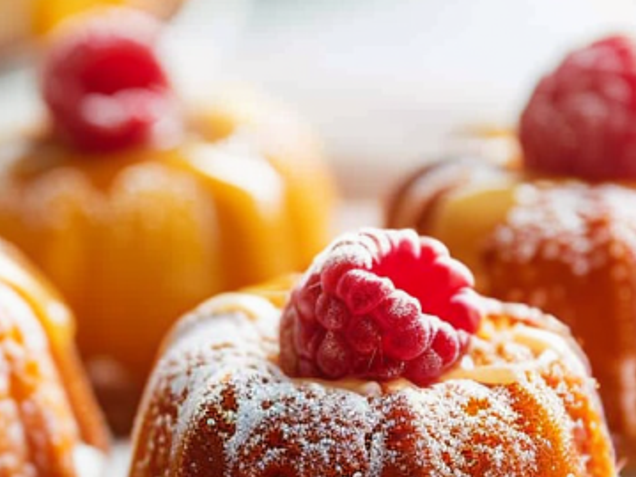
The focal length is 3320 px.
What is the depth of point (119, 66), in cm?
51.5
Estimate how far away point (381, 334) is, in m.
0.437
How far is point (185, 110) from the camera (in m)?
0.528
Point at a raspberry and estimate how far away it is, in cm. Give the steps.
Location: (380, 309)
Endpoints: (280, 330), (473, 291)
Apparent size = sqrt((473 - 280)^2 + (330 - 291)^2) = 197 px
True size ≈ 2.6 cm
Depth = focal length * true size / apparent size = 3320 * 2.6 / 197 = 43.8 cm
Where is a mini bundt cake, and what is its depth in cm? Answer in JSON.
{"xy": [371, 476], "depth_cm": 43.5}
